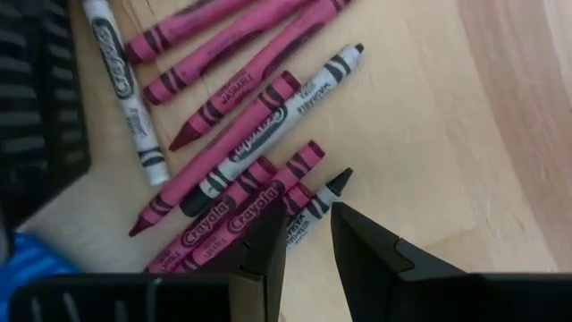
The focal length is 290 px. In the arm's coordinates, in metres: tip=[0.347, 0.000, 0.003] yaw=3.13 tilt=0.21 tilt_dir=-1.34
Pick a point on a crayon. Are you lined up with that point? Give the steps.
Crayon: pixel (141, 122)
Where the gripper would land: (312, 208)
Offset right in the picture ≈ -0.065 m
Offset up in the picture ≈ 0.033 m
Picture right, in the arm's axes = (cos(yaw), sin(yaw)) = (cos(3.13), sin(3.13)) = (-1.000, 0.012)
Picture up, in the arm's axes = (-sin(yaw), cos(yaw)) = (-0.012, -1.000)
Move = offset right × picture right + offset up × picture up = -0.065 × (-1.000, 0.012) + 0.033 × (-0.012, -1.000) = (0.065, -0.034) m
New position = tip + move = (0.347, 0.000) + (0.065, -0.034) = (0.412, -0.034) m
Distance to move = √(0.065² + (-0.034)²) = 0.073 m
Lined up (within 0.02 m)? 0.073 ≥ 0.02, so no
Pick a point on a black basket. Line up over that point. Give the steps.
Black basket: pixel (45, 148)
Where the gripper would land: (312, 208)
Offset right in the picture ≈ -0.081 m
Offset up in the picture ≈ 0.026 m
Picture right, in the arm's axes = (cos(yaw), sin(yaw)) = (cos(3.13), sin(3.13)) = (-1.000, 0.012)
Picture up, in the arm's axes = (-sin(yaw), cos(yaw)) = (-0.012, -1.000)
Move = offset right × picture right + offset up × picture up = -0.081 × (-1.000, 0.012) + 0.026 × (-0.012, -1.000) = (0.081, -0.027) m
New position = tip + move = (0.347, 0.000) + (0.081, -0.027) = (0.428, -0.027) m
Distance to move = √(0.081² + (-0.027)²) = 0.085 m
Lined up before the move (within 0.02 m)? 0.085 ≥ 0.02, so no
